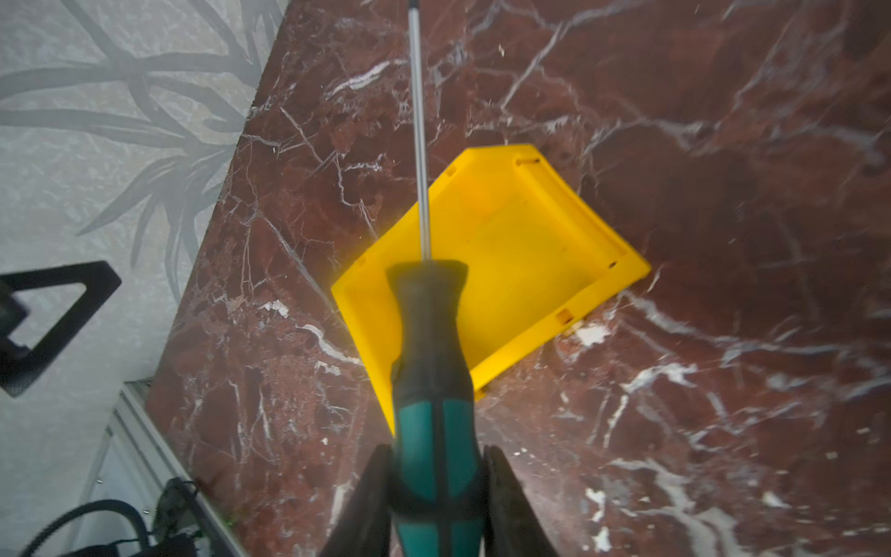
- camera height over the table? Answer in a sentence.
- It's 25.7 cm up.
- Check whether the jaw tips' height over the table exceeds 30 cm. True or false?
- False.
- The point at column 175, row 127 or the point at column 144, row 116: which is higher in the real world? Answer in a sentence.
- The point at column 144, row 116 is higher.
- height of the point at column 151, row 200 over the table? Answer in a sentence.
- It's 5.1 cm up.
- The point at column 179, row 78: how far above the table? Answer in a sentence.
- It's 7.1 cm up.
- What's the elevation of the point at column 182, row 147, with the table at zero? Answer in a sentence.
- Its height is 3.8 cm.
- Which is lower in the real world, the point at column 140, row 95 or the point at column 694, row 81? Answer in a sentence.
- It's the point at column 694, row 81.
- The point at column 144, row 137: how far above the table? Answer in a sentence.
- Its height is 8.4 cm.
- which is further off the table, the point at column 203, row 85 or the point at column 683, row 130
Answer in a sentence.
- The point at column 203, row 85 is higher.
